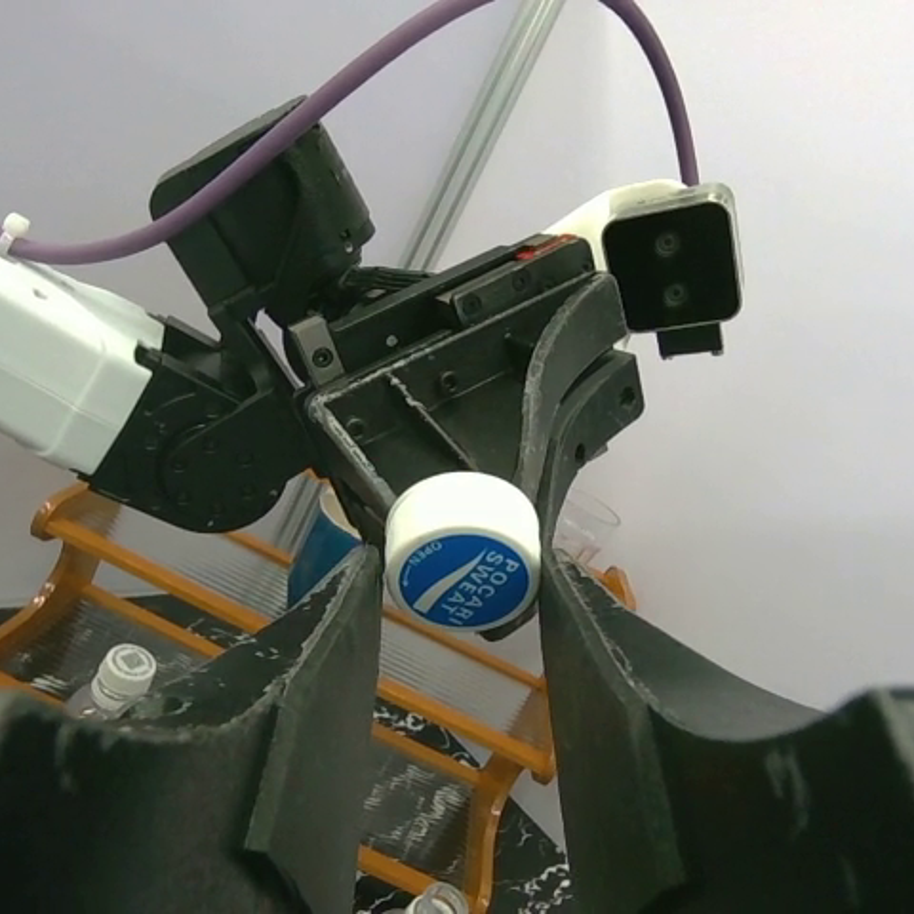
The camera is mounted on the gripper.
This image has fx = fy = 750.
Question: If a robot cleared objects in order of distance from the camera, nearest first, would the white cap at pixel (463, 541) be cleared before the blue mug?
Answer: Yes

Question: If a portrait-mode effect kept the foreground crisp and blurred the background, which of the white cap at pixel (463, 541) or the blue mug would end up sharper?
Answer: The white cap

